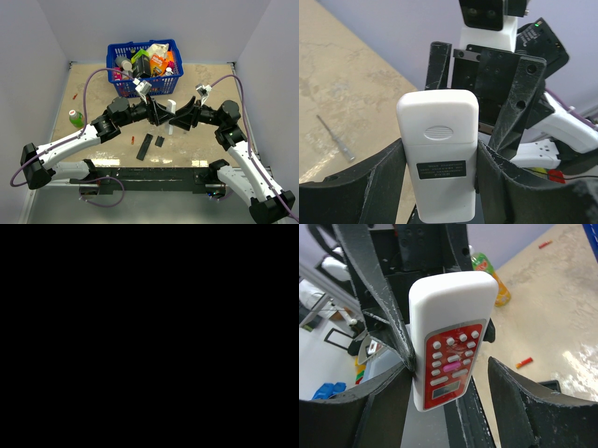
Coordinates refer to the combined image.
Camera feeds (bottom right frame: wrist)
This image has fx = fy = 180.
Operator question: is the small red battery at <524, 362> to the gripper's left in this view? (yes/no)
no
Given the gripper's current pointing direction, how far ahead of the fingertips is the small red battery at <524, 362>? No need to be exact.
Something like 6 inches.
